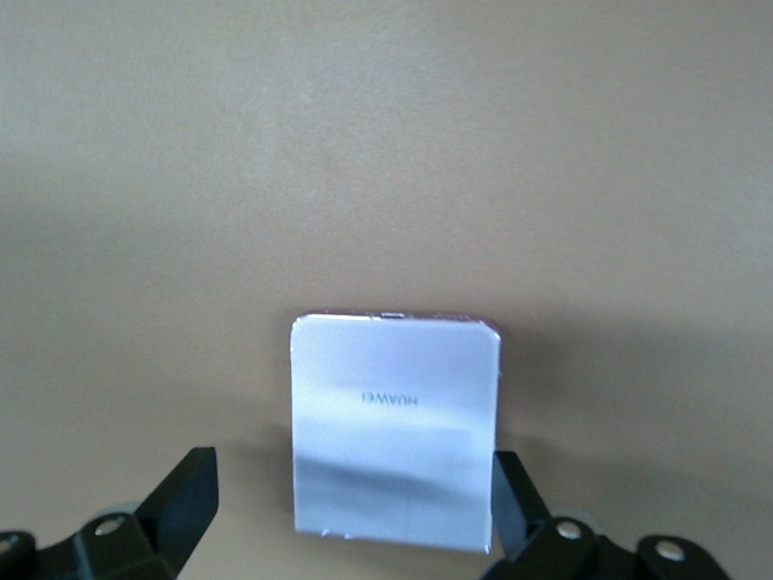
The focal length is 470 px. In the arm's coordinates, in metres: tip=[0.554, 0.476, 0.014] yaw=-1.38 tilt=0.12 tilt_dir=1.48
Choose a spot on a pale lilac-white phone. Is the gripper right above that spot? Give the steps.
Pale lilac-white phone: at (395, 431)
Where the gripper would land: (361, 454)
Error right in the picture ≈ 0.013 m
Error up in the picture ≈ 0.009 m
Picture right, in the arm's axes = (cos(yaw), sin(yaw)) = (cos(-1.38), sin(-1.38)) = (0.190, -0.982)
Picture up, in the arm's axes = (-sin(yaw), cos(yaw)) = (0.982, 0.190)
Move = error right × picture right + error up × picture up = 0.013 × (0.190, -0.982) + 0.009 × (0.982, 0.190) = (0.011, -0.011) m
Target = tip + move = (0.554, 0.476) + (0.011, -0.011) = (0.565, 0.465) m
Length of the move = √(0.011² + (-0.011)²) = 0.016 m
Lined up (within 0.02 m)? 0.016 < 0.02, so yes
